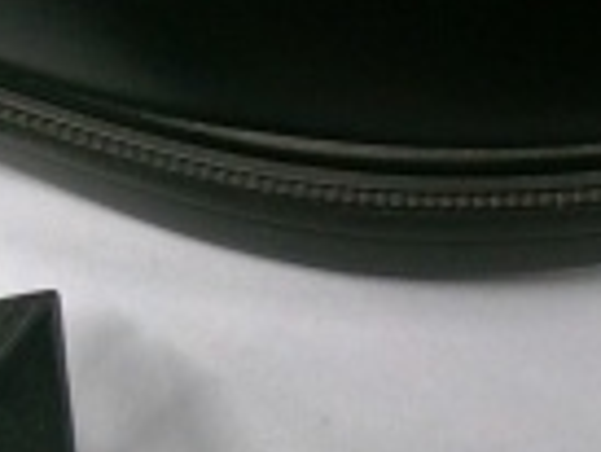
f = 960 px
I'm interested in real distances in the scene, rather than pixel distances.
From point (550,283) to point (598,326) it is 9 mm.
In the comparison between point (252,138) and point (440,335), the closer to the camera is point (252,138).
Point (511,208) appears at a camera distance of 102 mm.
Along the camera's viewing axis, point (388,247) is 116 mm out.
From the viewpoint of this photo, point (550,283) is 131 mm away.
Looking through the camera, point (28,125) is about 114 mm away.
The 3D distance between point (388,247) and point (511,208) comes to 19 mm.
